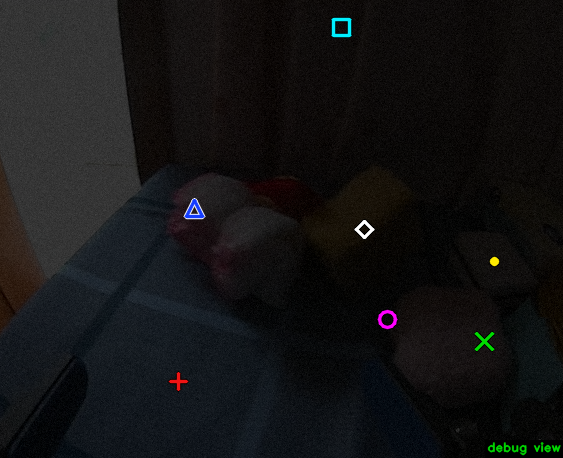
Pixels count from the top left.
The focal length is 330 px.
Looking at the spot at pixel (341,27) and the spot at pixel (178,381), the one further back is the spot at pixel (341,27).
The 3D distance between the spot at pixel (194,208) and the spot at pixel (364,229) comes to 4 inches.
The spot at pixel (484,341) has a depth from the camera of 5 inches.
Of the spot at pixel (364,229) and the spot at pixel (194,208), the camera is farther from the spot at pixel (194,208).
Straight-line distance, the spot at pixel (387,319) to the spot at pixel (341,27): 8 inches.
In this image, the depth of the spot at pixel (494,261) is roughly 8 inches.
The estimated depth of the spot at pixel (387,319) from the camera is 7 inches.
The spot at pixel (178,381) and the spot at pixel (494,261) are 8 inches apart.
